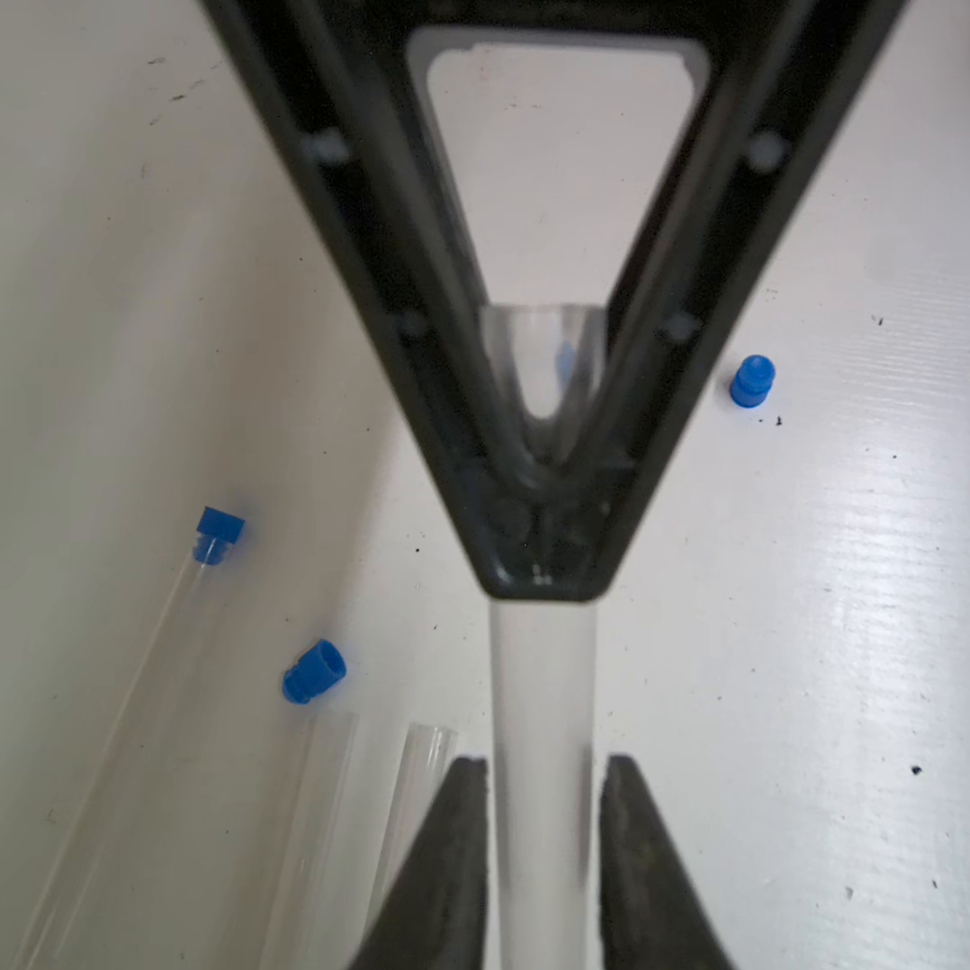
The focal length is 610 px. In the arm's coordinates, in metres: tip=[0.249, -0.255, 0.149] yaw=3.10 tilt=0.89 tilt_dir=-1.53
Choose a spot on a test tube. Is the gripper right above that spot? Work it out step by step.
Test tube: at (178, 633)
Where the gripper would land: (583, 759)
Error right in the picture ≈ -0.165 m
Error up in the picture ≈ 0.043 m
Picture right, in the arm's axes = (cos(yaw), sin(yaw)) = (cos(3.10), sin(3.10)) = (-0.999, 0.042)
Picture up, in the arm's axes = (-sin(yaw), cos(yaw)) = (-0.042, -0.999)
Move = error right · picture right + error up · picture up = -0.165 · (-0.999, 0.042) + 0.043 · (-0.042, -0.999) = (0.163, -0.050) m
Goal = tip + move = (0.249, -0.255) + (0.163, -0.050) = (0.412, -0.305) m
Distance to move = √(0.163² + (-0.050)²) = 0.170 m
Lined up (within 0.02 m)? 0.170 ≥ 0.02, so no
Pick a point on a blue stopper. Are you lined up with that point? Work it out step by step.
Blue stopper: at (316, 670)
Where the gripper would land: (583, 759)
Error right in the picture ≈ -0.098 m
Error up in the picture ≈ 0.028 m
Picture right, in the arm's axes = (cos(yaw), sin(yaw)) = (cos(3.10), sin(3.10)) = (-0.999, 0.042)
Picture up, in the arm's axes = (-sin(yaw), cos(yaw)) = (-0.042, -0.999)
Move = error right · picture right + error up · picture up = -0.098 · (-0.999, 0.042) + 0.028 · (-0.042, -0.999) = (0.097, -0.032) m
Goal = tip + move = (0.249, -0.255) + (0.097, -0.032) = (0.346, -0.287) m
Distance to move = √(0.097² + (-0.032)²) = 0.102 m
Lined up (within 0.02 m)? 0.102 ≥ 0.02, so no
